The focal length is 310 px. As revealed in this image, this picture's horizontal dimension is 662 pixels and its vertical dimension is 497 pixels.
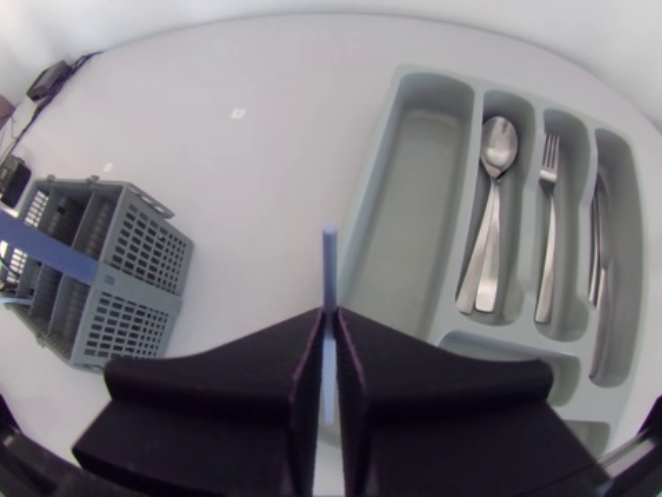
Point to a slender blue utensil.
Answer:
(328, 269)

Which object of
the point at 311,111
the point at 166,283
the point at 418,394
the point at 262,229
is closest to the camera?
the point at 418,394

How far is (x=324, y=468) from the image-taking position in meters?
0.217

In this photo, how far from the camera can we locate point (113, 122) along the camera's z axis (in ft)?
1.424

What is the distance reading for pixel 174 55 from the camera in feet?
1.559

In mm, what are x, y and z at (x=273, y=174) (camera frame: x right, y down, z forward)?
(-61, -78, 324)

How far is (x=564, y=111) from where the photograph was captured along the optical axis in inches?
9.09

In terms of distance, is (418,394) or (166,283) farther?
(166,283)

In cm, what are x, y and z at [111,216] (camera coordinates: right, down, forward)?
(-19.9, -2.7, 23.2)

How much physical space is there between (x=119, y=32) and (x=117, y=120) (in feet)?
1.375

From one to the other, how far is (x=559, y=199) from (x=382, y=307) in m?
0.215

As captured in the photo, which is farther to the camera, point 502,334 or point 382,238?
point 382,238

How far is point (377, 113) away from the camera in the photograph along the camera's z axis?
332mm

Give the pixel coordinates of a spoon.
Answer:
[491,207]

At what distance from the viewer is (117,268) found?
0.655 feet

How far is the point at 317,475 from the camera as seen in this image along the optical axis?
216 mm

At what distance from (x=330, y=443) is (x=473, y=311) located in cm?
16.4

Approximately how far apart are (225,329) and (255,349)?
234 millimetres

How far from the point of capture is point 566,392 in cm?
17.4

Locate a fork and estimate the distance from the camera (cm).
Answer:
(549, 227), 25.0 cm
